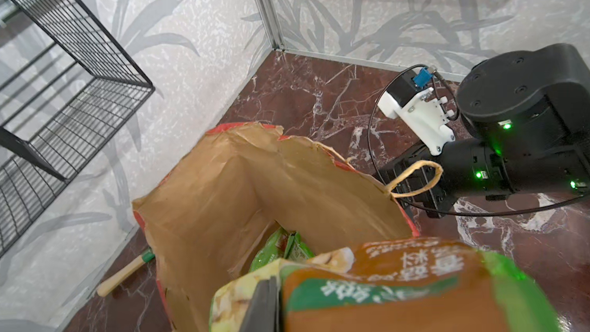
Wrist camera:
### What is the current distance between the fingertips and the bag at [255, 181]? In centimeters, please. Number only.
26.0

### How much more must the gripper move forward for its fingers to be level with the green packet at [284, 246]? In centimeters, please. Number only.
23.9

### For the green packet at [284, 246], what's the left/right correction for the gripper? In centimeters, please.
0.9 right

